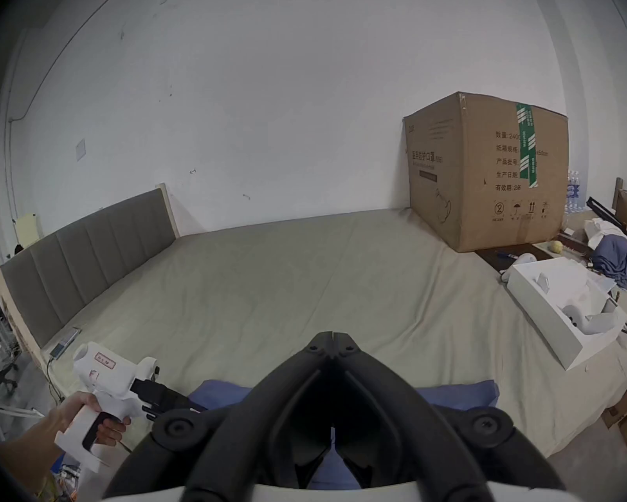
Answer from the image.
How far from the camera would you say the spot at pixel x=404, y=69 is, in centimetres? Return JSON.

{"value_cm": 85.8}

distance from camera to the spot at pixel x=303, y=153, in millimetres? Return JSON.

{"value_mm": 1130}

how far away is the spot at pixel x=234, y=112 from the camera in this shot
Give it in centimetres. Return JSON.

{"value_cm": 106.0}

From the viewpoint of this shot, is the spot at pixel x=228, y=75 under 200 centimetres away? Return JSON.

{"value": true}

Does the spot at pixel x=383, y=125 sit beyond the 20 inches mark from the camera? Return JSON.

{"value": true}

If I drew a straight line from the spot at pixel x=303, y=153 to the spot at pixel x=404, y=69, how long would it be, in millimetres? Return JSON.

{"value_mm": 741}

